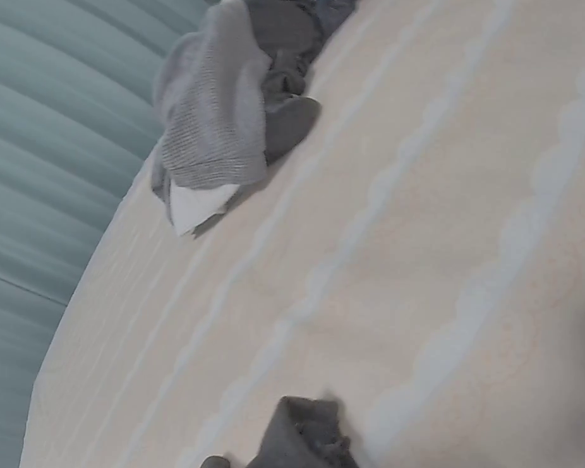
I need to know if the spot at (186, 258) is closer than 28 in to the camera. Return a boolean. True
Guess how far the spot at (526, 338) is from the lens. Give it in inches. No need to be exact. Around 4 in.
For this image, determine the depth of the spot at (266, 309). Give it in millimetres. Around 189 mm.
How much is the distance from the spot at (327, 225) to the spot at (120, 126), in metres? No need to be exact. Around 1.43 m.
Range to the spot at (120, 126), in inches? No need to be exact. Around 52 in.
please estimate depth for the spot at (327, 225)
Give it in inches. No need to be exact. Around 8 in.
